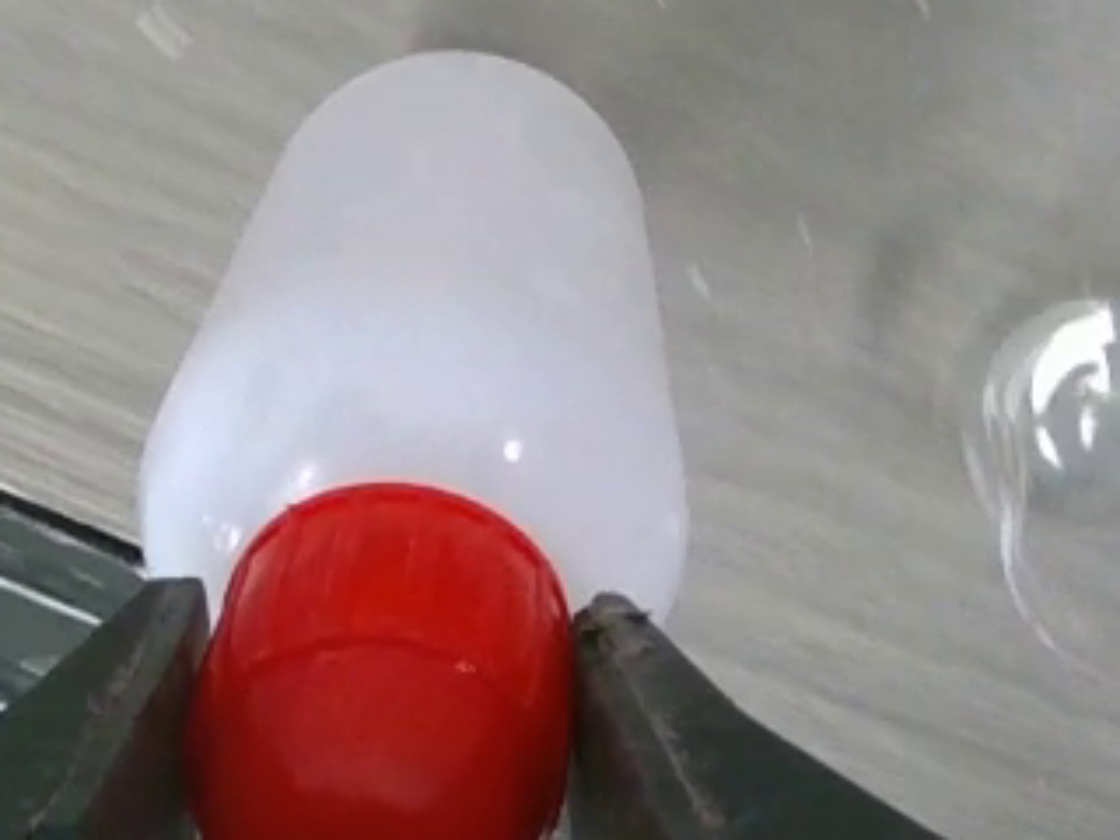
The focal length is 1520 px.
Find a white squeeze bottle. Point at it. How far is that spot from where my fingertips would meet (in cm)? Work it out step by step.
Where the fingertips would meet: pixel (377, 616), depth ≈ 14.9 cm
White squeeze bottle: pixel (411, 474), depth ≈ 14.9 cm
Forward = object depth - fingertip depth = 14.9 - 14.9 = 0.0 cm
Right of the fingertips ≈ 0.3 cm
Down from the fingertips ≈ -1.4 cm
Distance = sqrt(forward^2 + right^2 + down^2) = sqrt(0.0^2 + 0.3^2 + (-1.4)^2) = 1.4 cm
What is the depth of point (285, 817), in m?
0.12
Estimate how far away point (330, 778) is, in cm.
11.7
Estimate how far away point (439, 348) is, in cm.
16.3
